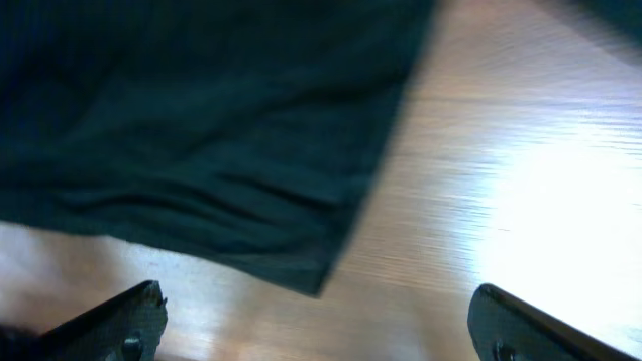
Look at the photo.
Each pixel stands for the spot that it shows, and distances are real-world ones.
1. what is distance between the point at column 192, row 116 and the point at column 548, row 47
About 16.7 cm
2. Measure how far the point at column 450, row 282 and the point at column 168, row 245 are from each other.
About 18.6 cm
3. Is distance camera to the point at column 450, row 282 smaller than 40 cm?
Yes
